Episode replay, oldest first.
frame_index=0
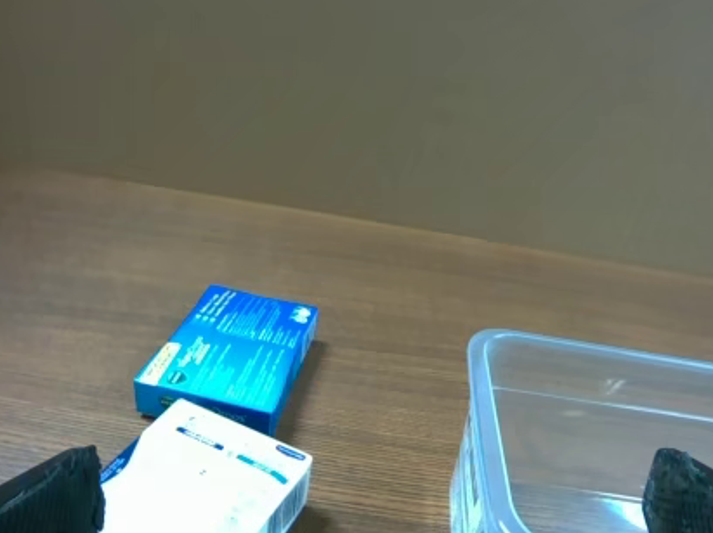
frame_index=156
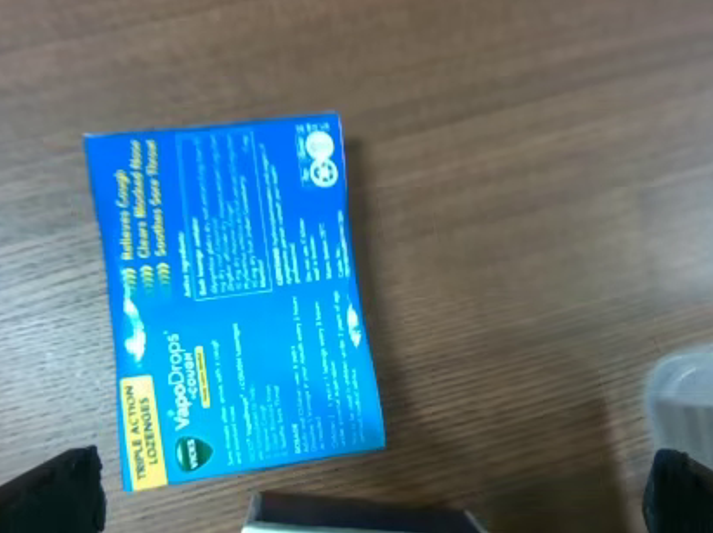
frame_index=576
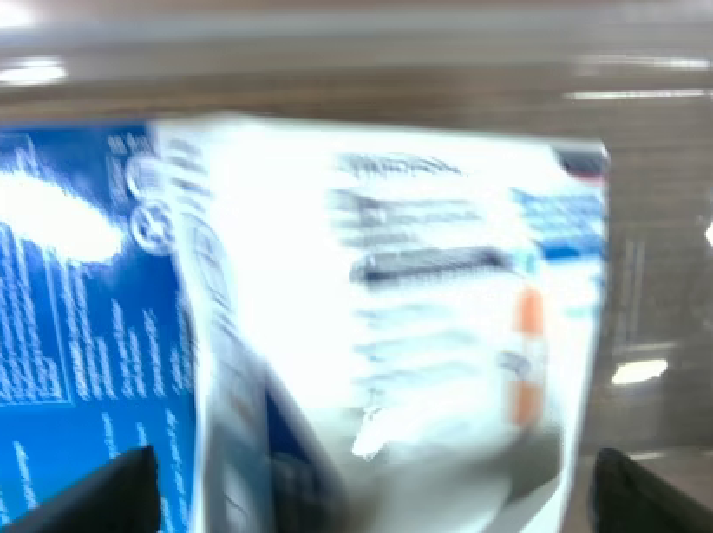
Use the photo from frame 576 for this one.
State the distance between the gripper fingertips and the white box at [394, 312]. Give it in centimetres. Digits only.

3.1

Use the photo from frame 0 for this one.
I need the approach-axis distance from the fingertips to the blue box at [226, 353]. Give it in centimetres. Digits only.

22.4

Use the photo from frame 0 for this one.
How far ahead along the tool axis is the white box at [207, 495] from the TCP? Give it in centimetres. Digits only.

10.4

